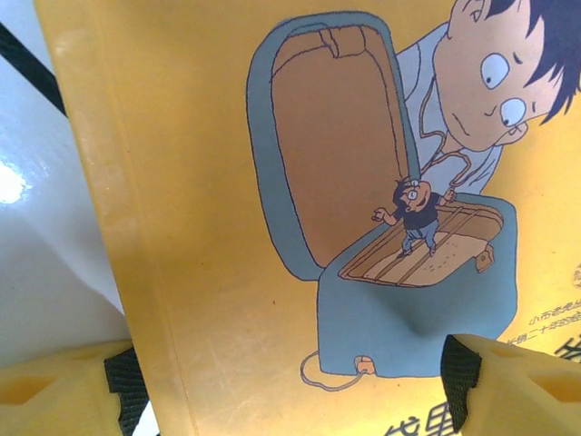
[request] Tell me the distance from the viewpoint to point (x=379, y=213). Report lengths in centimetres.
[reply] 9.0
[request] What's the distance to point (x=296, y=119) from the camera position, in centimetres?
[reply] 7.8
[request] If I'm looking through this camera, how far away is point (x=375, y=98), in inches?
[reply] 3.2
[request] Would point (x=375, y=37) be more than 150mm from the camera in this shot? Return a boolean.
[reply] False
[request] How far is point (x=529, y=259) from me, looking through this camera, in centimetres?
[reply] 10.7
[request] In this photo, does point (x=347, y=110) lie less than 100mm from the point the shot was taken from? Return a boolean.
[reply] True
